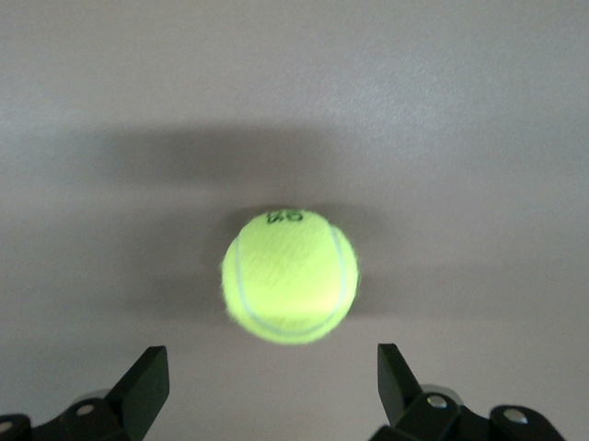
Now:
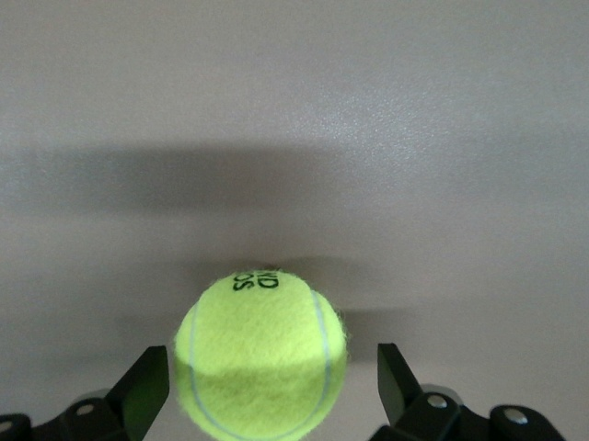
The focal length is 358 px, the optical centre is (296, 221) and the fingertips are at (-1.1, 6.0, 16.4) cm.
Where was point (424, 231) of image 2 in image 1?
[432, 199]
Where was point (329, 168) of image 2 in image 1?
[343, 143]
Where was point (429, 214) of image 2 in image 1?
[437, 185]
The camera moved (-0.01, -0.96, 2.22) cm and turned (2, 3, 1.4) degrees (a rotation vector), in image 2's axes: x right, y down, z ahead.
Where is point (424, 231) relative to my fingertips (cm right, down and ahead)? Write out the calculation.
Match in image 1: (432, 199)
Lens distortion: small, but the parallax is too slight for a reliable depth
Estimated depth ~ 16.7 cm
Right of the camera = (x - centre x) * depth / focal length = (424 - 296) * 16.7 / 358 = 6.0 cm
Down from the camera = (y - centre y) * depth / focal length = (231 - 221) * 16.7 / 358 = 0.5 cm
Offset = (right, down, depth) - fingertips = (6.0, 0.5, 16.7) - (-1.1, 6.0, 16.4) = (7.1, -5.5, 0.3) cm
Is that point where the fingertips would close? no
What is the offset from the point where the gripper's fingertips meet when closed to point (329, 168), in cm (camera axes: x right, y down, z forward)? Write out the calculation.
Match in image 1: (343, 143)
Lens distortion: small
With the camera's turn undone = (343, 143) rotated by (-2, -3, -1.4) degrees = (322, 155)
Disparity in y = 155 - 168 = -13 px
Pixels from centre = 155 - 221 = -66 px
Depth = (focal length * move down - pixels from centre * move ahead) / disparity = (358 * (-0.96) - (-66) * 2.22) / (-13) = (-343.68 - (-146.52)) / (-13) = -197.16 / (-13) = 15.2 cm
Right of the camera = (x - centre x) * depth / focal length = (329 - 296) * 15.2 / 358 = 1.4 cm
Down from the camera = (y - centre y) * depth / focal length = (168 - 221) * 15.2 / 358 = -2.3 cm
Offset = (right, down, depth) - fingertips = (1.4, -2.3, 15.2) - (-1.1, 6.0, 16.4) = (2.5, -8.3, -1.2) cm
Is that point where the fingertips would close? no
